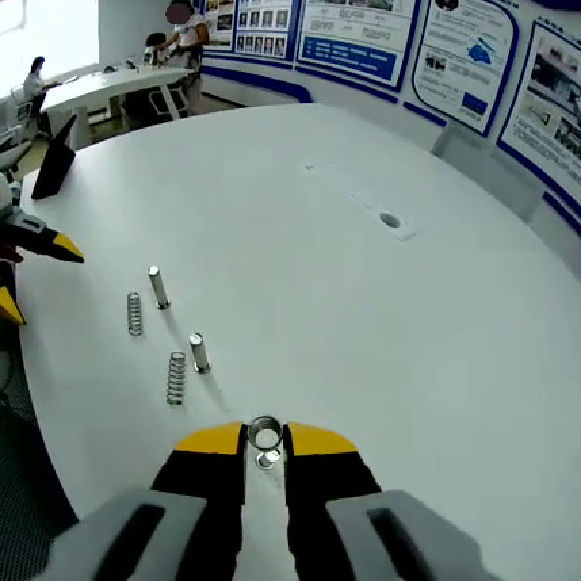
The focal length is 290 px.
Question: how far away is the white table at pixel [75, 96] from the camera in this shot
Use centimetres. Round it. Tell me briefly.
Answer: Approximately 128 cm.

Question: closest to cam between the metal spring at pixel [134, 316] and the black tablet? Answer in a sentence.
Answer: The metal spring is closer to the camera.

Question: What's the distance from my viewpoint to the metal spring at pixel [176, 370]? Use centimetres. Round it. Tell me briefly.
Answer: Looks like 27 cm.

